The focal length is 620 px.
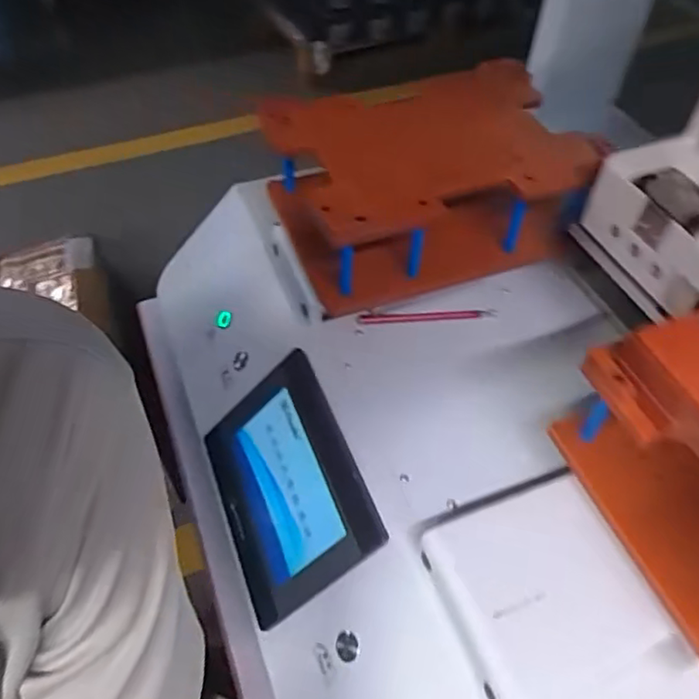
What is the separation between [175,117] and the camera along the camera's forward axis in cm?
238.5

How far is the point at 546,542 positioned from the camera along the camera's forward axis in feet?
1.40

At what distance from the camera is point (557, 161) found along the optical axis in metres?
0.53

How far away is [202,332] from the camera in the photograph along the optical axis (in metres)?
0.69

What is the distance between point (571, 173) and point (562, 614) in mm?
345

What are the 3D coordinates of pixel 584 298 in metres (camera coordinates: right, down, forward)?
(0.230, -0.050, 0.606)

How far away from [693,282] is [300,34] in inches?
82.27

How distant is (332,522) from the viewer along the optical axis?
1.637 feet

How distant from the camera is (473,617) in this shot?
0.41 m

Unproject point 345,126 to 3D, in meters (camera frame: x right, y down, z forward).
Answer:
(-0.004, -0.205, 0.568)

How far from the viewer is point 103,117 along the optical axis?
7.803 feet

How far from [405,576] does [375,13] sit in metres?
2.03

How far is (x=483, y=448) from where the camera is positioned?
51.0 cm

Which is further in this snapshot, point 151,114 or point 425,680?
point 151,114

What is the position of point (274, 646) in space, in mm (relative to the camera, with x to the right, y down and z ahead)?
(-61, 242, 504)

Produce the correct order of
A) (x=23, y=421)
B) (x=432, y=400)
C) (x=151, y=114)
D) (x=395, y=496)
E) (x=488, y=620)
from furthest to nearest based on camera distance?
1. (x=151, y=114)
2. (x=432, y=400)
3. (x=395, y=496)
4. (x=488, y=620)
5. (x=23, y=421)

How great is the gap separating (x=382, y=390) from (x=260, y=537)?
0.552ft

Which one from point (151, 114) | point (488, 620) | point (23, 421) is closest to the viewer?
point (23, 421)

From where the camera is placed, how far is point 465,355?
22.65 inches

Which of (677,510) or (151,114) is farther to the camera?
(151,114)

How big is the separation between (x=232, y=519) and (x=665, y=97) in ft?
2.46

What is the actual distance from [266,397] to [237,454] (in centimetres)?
6.2

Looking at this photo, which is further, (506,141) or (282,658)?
(506,141)
